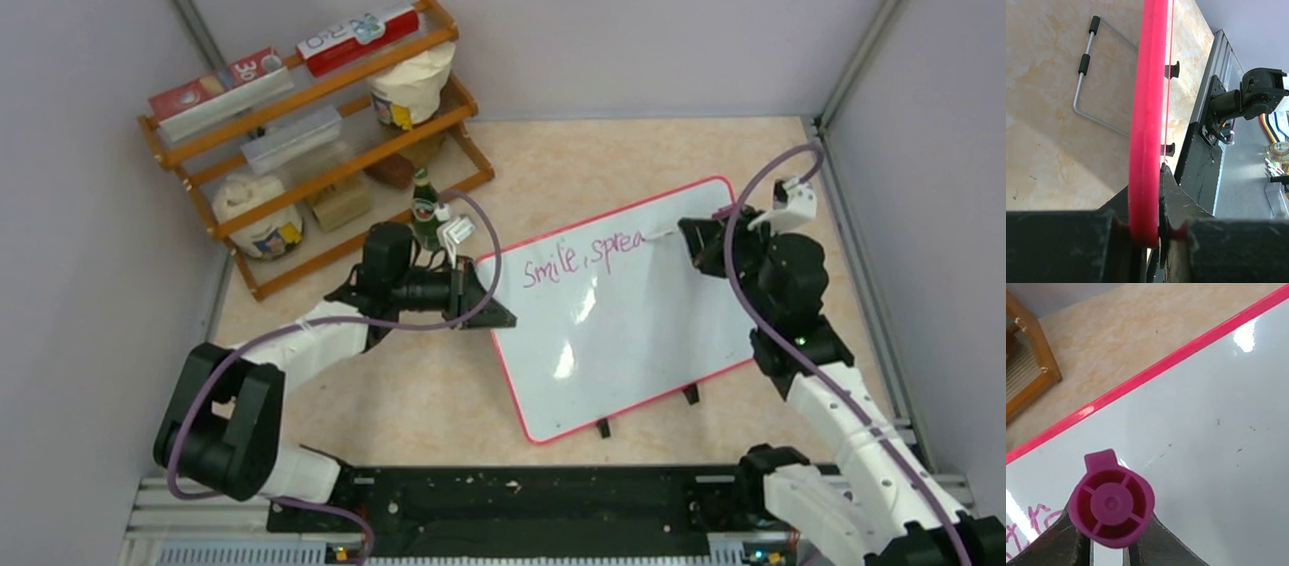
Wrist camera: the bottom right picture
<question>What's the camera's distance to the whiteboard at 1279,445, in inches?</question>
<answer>7.6 in.</answer>
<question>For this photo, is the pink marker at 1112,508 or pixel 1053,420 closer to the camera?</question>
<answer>The pink marker at 1112,508.</answer>
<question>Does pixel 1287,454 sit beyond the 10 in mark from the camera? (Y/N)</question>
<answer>N.</answer>
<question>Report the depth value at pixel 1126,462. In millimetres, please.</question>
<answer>211 mm.</answer>
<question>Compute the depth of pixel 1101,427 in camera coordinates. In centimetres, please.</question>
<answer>21.2 cm.</answer>
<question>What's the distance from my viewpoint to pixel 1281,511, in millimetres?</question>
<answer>195 mm.</answer>
